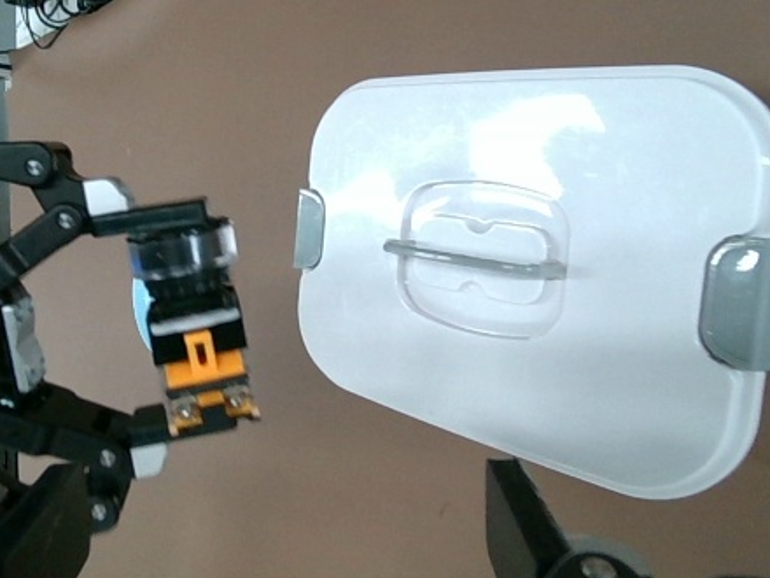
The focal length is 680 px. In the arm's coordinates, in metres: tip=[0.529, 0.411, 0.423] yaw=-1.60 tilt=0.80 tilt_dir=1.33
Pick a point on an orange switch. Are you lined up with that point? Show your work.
Orange switch: at (203, 365)
Spot straight below the gripper: (672, 348)
Offset right in the image ≈ -0.041 m
Offset up in the image ≈ 0.021 m (measured in the arm's xy plane; from this camera angle, the point appears below the landing spot)
Image right, in the arm's axes = (cos(yaw), sin(yaw)) = (cos(-1.60), sin(-1.60)) = (-0.029, -1.000)
Image up, in the arm's axes = (-sin(yaw), cos(yaw)) = (1.000, -0.029)
Move = offset right · image right + offset up · image up = -0.041 · (-0.029, -1.000) + 0.021 · (1.000, -0.029) = (0.022, 0.040) m
Target = tip + move = (0.529, 0.411) + (0.022, 0.040) = (0.551, 0.451) m
Length of the move = √(0.022² + 0.040²) = 0.046 m
Lined up (within 0.02 m)? 0.046 ≥ 0.02, so no
